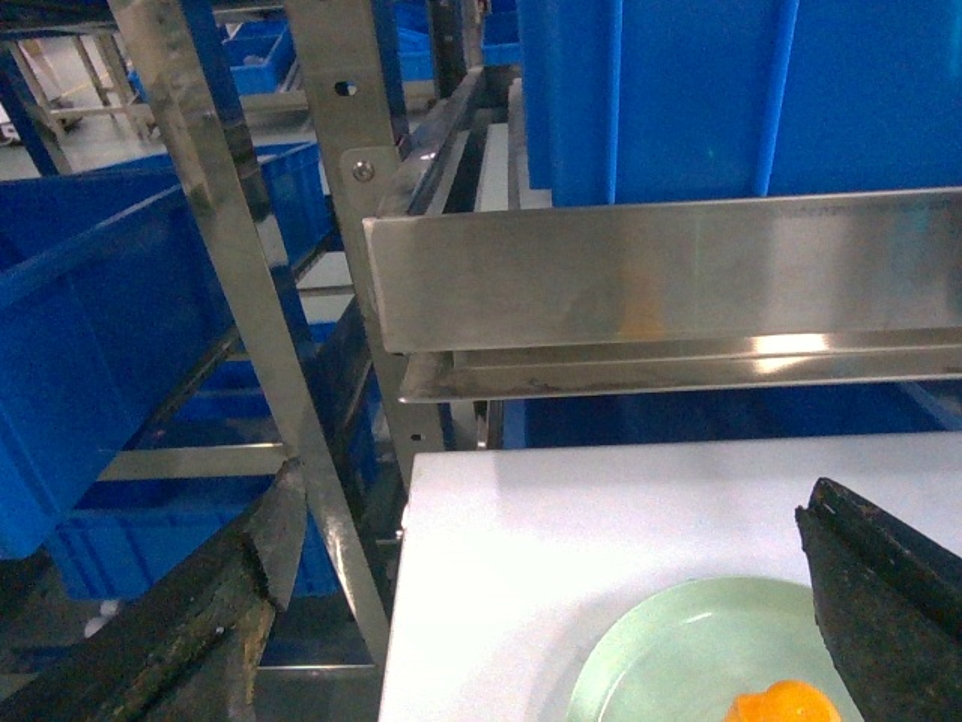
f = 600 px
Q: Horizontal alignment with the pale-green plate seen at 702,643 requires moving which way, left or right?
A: right
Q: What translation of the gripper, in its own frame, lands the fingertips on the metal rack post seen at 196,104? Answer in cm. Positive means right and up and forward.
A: -17.3, 2.9, 29.1
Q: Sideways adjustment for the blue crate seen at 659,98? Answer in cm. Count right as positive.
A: 6.1
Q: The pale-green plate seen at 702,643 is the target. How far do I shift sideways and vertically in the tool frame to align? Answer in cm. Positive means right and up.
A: 9.2, -18.5
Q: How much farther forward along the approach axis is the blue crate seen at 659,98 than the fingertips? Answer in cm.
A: 19.3
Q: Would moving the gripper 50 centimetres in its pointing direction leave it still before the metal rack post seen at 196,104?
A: No.
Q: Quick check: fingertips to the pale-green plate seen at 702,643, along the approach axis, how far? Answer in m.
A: 0.102
